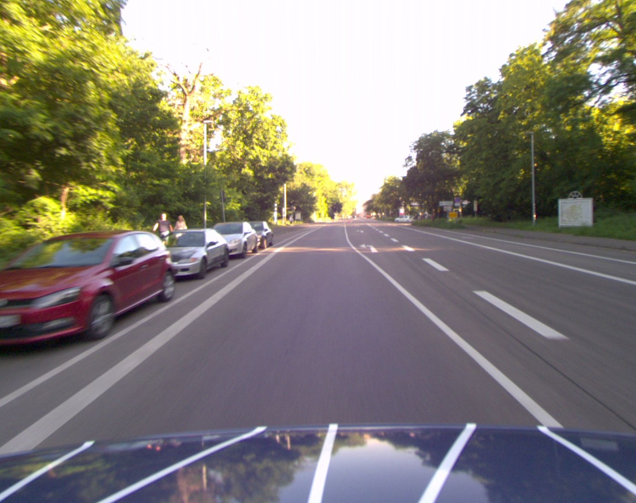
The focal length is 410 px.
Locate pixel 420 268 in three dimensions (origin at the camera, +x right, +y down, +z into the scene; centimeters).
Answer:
(305, 47, 1206)

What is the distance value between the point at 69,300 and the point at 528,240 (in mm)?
25994

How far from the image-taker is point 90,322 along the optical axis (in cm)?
541

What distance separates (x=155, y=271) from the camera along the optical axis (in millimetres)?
7609

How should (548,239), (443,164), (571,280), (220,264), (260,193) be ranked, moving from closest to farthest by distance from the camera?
(571,280) → (220,264) → (548,239) → (443,164) → (260,193)

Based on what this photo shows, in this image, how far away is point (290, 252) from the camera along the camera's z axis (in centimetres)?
1953

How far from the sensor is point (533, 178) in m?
37.2

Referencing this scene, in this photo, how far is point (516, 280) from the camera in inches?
385

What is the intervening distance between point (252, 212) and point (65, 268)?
149 ft

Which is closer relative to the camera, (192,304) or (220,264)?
(192,304)

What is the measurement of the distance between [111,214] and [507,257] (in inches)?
744

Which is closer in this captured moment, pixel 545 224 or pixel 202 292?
pixel 202 292

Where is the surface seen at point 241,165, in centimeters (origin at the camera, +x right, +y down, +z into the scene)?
(-1015, -1154, 5389)

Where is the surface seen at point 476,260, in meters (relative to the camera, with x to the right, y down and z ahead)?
(5.46, 0.29, 13.83)

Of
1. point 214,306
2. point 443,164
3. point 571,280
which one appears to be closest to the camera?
point 214,306

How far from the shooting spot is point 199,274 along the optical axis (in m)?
10.8

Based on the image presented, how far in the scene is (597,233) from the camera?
24.1 metres

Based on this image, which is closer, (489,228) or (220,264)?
(220,264)

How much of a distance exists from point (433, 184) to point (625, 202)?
74.3 ft

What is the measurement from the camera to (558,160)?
36.5m

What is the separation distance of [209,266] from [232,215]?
2686 cm

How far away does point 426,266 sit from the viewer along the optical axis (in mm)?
12594

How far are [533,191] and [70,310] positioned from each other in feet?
131
